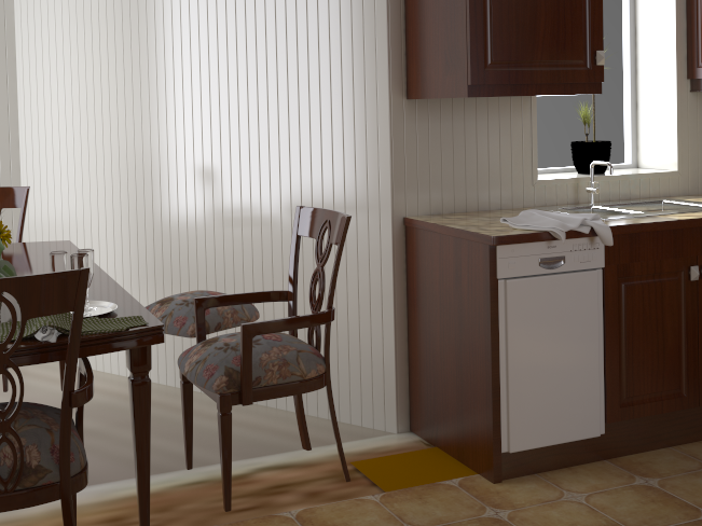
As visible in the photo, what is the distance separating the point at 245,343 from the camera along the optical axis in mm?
2495

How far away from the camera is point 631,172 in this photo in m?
4.08

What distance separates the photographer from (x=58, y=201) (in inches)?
183

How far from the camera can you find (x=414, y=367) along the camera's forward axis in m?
3.67

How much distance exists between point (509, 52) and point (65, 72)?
2336mm

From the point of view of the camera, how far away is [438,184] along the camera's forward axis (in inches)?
144

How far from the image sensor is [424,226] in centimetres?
348

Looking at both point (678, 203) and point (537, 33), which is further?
point (678, 203)

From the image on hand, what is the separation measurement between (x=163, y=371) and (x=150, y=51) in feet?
4.76

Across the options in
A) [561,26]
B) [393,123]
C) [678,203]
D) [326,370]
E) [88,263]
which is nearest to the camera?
[88,263]

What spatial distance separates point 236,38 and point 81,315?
224cm

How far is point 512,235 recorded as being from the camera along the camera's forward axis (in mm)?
3097

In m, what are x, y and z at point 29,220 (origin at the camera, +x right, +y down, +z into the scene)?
(-1.63, -0.21, 4.79)

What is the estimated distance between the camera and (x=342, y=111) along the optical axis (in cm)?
365

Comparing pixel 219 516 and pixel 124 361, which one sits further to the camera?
pixel 124 361

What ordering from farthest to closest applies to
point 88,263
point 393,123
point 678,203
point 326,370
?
point 678,203
point 393,123
point 326,370
point 88,263

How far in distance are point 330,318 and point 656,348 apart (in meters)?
1.38

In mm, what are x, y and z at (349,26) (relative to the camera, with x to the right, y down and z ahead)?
(-2, -901, 3568)

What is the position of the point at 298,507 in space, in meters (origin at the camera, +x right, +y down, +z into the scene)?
(-0.17, 0.75, 3.09)

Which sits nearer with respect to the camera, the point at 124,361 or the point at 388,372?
the point at 388,372

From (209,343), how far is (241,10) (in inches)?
67.7

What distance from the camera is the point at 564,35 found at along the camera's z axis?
10.7 ft

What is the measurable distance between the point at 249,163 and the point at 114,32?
99 centimetres
